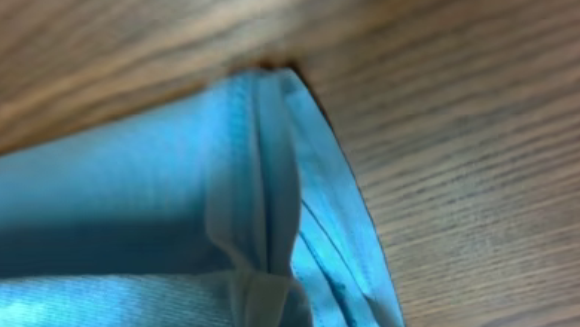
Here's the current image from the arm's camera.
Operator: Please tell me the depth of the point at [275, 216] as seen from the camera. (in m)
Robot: approximately 0.157 m
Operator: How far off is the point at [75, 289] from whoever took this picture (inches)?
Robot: approximately 7.2 in
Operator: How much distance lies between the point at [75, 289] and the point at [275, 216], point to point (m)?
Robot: approximately 0.091 m
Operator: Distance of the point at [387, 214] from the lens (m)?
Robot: approximately 0.187 m
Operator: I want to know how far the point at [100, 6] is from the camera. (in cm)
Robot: approximately 16.0 cm
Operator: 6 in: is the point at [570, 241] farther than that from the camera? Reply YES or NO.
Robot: YES
